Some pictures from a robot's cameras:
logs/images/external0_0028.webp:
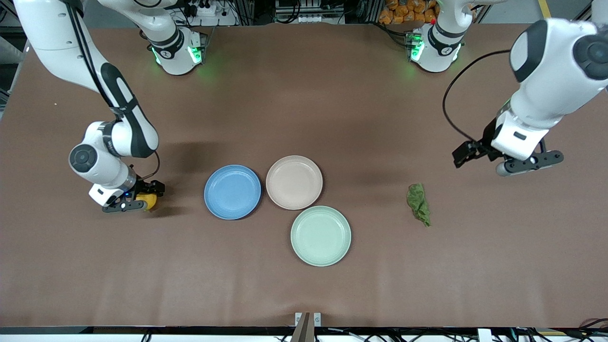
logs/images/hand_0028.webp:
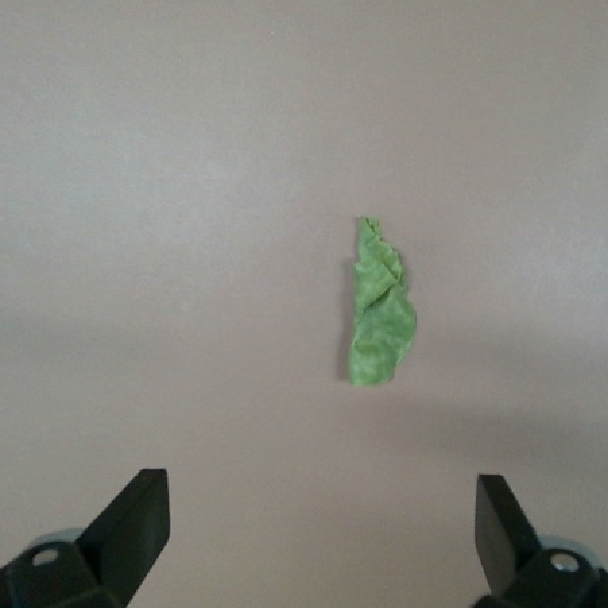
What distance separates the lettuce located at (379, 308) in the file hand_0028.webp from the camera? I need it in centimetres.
The camera is 47.3 cm from the lettuce located at (379, 308) in the file hand_0028.webp.
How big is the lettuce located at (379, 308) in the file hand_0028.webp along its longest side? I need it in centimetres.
Looks like 12.7 cm.
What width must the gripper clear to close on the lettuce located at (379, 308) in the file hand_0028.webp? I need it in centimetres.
5.4 cm, roughly.
